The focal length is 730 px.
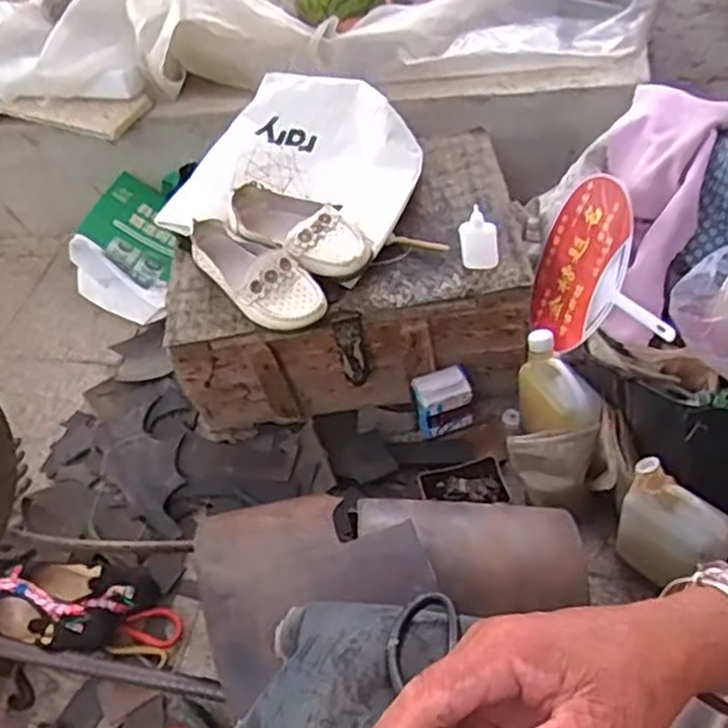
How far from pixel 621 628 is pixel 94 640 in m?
0.799

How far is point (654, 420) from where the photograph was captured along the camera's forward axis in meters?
0.762

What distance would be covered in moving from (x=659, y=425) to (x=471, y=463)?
253 mm

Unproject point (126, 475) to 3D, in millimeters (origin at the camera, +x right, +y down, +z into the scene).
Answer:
(-345, 162, 1049)

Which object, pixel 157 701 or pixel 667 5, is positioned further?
pixel 667 5

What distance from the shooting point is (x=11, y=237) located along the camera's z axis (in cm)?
151.0

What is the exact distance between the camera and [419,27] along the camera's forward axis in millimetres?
1045

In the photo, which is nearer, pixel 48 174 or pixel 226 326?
pixel 226 326

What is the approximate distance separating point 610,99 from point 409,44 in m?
0.283

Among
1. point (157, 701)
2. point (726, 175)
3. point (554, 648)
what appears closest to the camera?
point (554, 648)

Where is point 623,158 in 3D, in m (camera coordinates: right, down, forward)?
(0.284, -0.224, 0.804)

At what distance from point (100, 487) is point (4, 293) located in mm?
540

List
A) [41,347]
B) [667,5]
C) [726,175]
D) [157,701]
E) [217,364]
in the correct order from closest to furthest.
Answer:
[726,175] → [157,701] → [217,364] → [667,5] → [41,347]

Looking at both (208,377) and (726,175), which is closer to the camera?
(726,175)

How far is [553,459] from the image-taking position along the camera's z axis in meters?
0.855

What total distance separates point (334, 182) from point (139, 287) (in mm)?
459

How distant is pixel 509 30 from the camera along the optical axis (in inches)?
39.00

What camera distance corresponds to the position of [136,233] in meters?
1.292

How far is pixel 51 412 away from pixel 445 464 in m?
0.661

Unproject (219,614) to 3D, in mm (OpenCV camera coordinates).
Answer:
(-146, 253, 722)

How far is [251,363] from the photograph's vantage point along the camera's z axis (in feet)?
3.205

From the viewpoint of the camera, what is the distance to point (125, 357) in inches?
47.79

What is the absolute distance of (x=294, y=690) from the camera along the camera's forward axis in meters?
0.467
